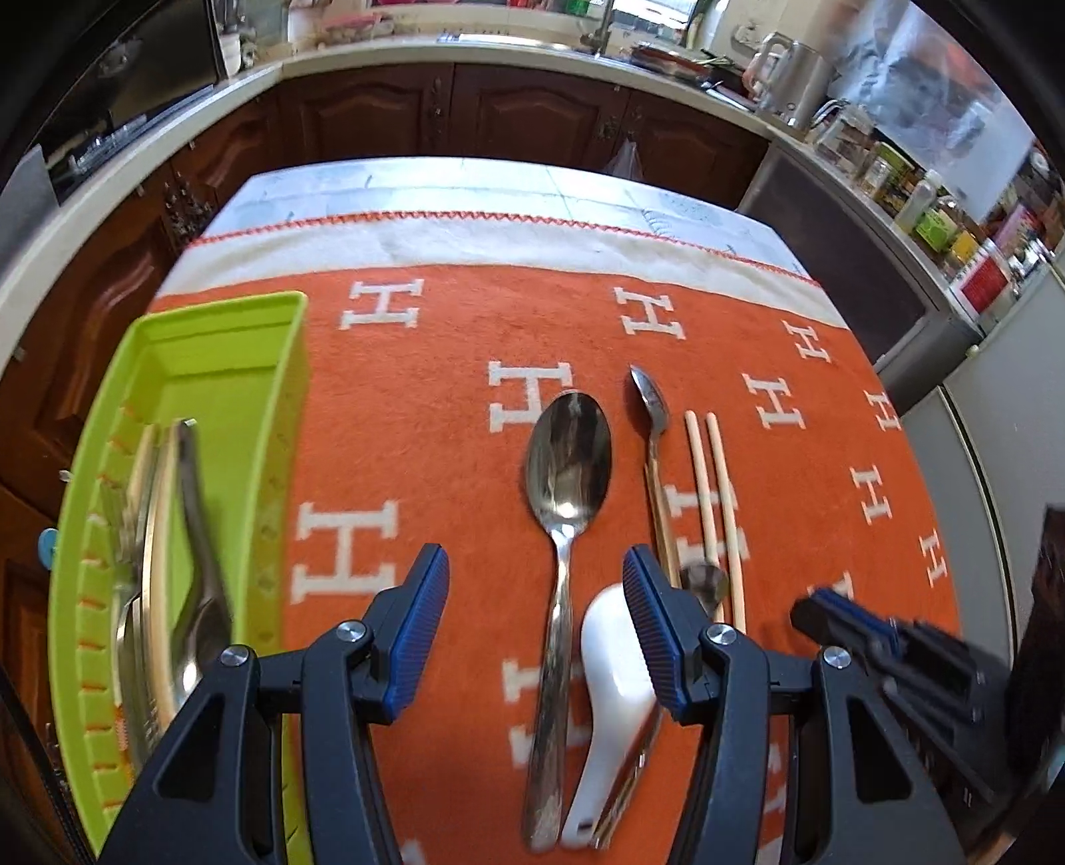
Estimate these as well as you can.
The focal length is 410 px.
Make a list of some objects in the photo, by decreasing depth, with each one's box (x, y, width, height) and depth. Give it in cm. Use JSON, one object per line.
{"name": "orange tablecloth", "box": [156, 214, 801, 651], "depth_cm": 21.7}
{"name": "metal spoon", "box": [630, 366, 50, 222], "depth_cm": 21.4}
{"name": "wooden chopstick", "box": [684, 411, 40, 212], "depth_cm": 20.4}
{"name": "wooden chopstick", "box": [706, 413, 40, 220], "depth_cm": 20.1}
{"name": "metal spoon", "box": [523, 392, 89, 460], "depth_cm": 17.3}
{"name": "metal spoon", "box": [680, 561, 50, 58], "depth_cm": 16.7}
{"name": "white ceramic spoon", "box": [560, 584, 95, 264], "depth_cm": 13.5}

